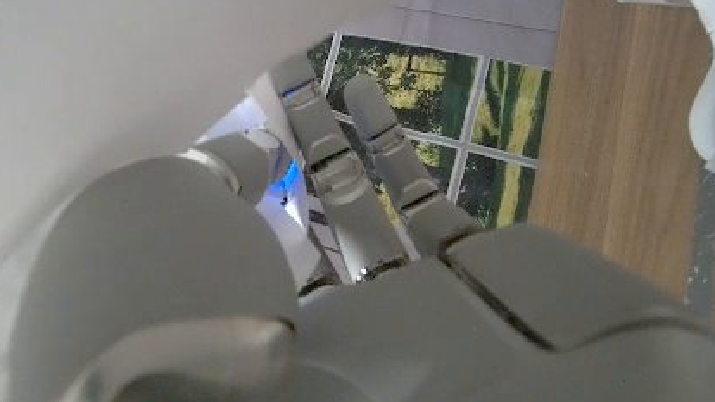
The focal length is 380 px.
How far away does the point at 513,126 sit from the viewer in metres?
0.552

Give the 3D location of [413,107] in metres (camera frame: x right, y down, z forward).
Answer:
(0.071, -0.118, 0.556)

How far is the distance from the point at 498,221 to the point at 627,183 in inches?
7.64

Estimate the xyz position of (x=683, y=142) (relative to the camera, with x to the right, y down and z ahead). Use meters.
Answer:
(0.200, -0.035, 0.297)

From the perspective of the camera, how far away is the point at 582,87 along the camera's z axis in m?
0.455

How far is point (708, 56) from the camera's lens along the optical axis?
0.964ft

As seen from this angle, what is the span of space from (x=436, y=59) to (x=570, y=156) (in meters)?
0.206

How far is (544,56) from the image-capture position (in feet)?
1.849

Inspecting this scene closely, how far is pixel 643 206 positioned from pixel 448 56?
0.313m

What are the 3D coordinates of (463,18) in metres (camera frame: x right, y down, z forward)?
(0.139, -0.233, 0.571)

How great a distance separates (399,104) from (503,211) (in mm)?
182

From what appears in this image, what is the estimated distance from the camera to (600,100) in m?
0.416

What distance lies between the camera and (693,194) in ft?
0.920

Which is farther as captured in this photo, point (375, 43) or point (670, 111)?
point (375, 43)

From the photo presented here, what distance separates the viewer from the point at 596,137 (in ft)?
1.341

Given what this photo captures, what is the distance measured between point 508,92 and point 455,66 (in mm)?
74

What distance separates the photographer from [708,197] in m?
0.269

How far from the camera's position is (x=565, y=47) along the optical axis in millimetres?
522

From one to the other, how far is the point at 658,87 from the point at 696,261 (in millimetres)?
129
